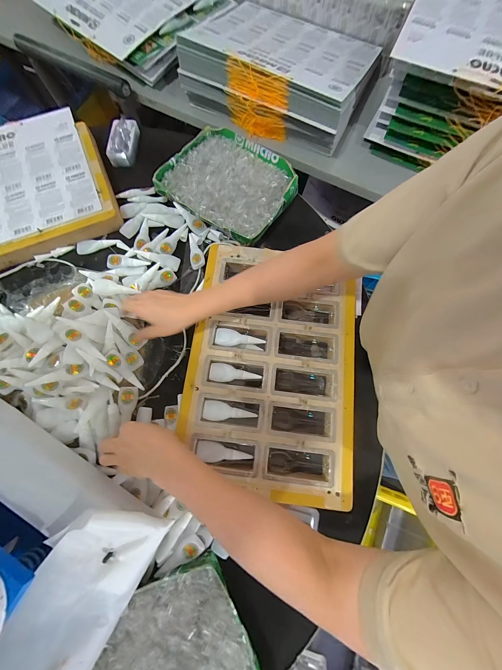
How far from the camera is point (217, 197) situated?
53.1 centimetres

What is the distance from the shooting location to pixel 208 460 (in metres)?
0.37

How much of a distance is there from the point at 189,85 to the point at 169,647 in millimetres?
956

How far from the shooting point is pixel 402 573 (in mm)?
193

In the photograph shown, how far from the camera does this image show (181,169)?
528 millimetres

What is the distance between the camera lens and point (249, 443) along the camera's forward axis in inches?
14.77

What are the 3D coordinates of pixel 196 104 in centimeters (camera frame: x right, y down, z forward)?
(-12.6, -53.0, 56.7)

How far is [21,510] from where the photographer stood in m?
0.29

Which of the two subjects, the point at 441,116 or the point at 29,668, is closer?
the point at 29,668

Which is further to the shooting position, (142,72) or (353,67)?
(142,72)

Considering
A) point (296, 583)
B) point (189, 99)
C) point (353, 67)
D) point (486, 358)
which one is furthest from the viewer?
point (189, 99)

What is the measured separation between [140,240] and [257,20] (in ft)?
1.83

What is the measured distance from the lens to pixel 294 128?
51.5 centimetres

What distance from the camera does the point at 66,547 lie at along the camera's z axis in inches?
10.90

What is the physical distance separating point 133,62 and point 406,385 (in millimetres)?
844

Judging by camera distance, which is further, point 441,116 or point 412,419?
point 441,116

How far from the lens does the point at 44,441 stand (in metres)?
0.35

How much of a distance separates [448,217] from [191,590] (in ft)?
1.70

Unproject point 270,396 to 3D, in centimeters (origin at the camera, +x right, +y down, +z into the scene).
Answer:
(3.1, 9.9, 39.3)

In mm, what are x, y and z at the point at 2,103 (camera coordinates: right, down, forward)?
(-1086, -1009, 1072)

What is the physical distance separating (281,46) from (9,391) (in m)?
0.82

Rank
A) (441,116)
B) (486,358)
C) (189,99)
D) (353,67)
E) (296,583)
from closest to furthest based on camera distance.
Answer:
(486,358)
(296,583)
(441,116)
(353,67)
(189,99)

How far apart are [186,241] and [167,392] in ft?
1.00
